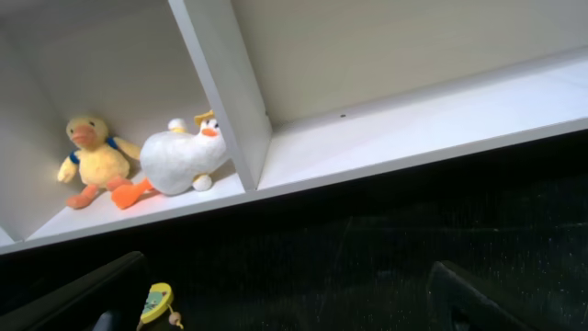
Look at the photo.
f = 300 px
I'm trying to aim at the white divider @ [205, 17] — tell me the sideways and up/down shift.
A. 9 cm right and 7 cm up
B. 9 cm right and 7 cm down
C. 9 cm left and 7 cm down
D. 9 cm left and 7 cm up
D
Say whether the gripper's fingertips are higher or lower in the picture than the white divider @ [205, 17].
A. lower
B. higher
A
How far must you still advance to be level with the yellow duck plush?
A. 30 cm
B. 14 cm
A
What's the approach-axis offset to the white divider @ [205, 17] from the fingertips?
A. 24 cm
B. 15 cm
A
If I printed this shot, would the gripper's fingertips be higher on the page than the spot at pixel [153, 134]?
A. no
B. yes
A
